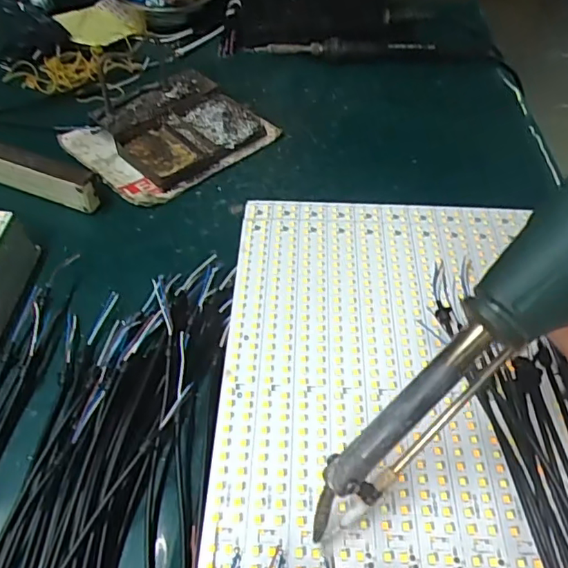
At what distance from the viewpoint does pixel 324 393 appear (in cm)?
27.5

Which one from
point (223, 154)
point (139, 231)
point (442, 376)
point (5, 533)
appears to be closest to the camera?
point (442, 376)

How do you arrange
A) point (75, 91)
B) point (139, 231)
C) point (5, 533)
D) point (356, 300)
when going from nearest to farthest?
point (5, 533) → point (356, 300) → point (139, 231) → point (75, 91)

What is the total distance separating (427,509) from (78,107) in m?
0.429

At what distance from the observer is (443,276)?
32.5cm

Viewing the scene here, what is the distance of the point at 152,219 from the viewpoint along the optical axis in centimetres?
40.9

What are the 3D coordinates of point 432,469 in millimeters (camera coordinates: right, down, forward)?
(67, 84, 249)

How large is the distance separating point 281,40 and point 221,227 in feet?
0.810

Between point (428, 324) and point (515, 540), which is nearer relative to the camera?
point (515, 540)

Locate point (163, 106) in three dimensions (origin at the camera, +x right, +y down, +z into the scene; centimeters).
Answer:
(-10.1, -14.9, 45.9)

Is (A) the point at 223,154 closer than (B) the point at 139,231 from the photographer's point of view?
No

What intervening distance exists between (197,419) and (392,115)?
13.90 inches

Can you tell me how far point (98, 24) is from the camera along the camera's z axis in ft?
1.771

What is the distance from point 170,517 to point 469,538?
0.141 m

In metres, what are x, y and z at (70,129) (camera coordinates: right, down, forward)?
(-0.180, -0.130, 0.460)

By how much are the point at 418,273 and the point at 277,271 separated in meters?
0.084

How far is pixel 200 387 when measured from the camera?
1.029ft

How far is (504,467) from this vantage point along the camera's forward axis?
25.1cm

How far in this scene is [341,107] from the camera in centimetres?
50.6

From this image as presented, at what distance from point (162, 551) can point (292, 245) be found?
0.184 m

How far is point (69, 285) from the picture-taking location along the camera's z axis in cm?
35.8

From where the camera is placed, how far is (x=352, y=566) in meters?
0.223

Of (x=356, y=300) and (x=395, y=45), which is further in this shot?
(x=395, y=45)
